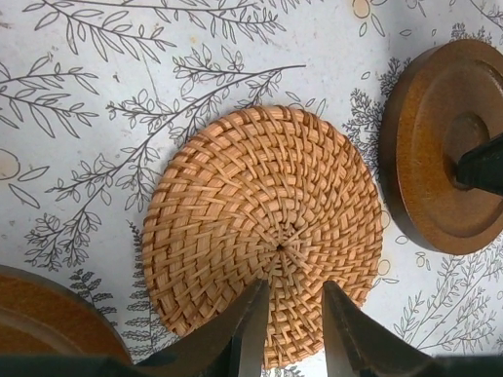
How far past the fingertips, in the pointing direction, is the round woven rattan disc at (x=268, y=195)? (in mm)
27 millimetres

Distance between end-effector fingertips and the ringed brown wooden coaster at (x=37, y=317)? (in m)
0.084 metres

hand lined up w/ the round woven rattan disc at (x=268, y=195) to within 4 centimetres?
yep

